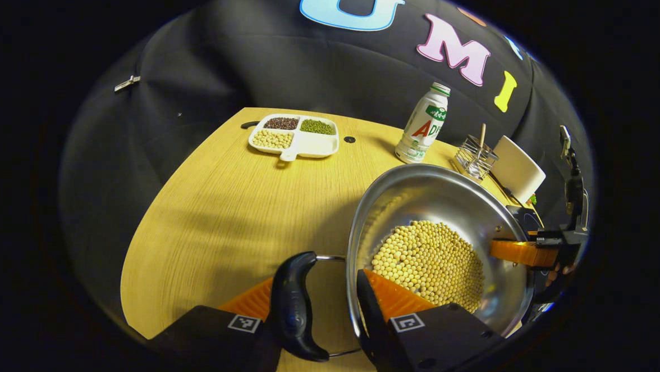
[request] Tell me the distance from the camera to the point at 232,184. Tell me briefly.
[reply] 8.5 in from the camera.
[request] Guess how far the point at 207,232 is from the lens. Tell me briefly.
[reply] Roughly 6.1 in.
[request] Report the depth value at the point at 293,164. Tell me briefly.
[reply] It's roughly 10.8 in from the lens.
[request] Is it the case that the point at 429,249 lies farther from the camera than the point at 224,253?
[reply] yes
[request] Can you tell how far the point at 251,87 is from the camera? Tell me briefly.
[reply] It's about 16.9 in away.
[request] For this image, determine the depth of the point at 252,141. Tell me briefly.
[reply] 10.7 in, roughly.
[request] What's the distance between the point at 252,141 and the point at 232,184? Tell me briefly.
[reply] Close to 3.9 in.
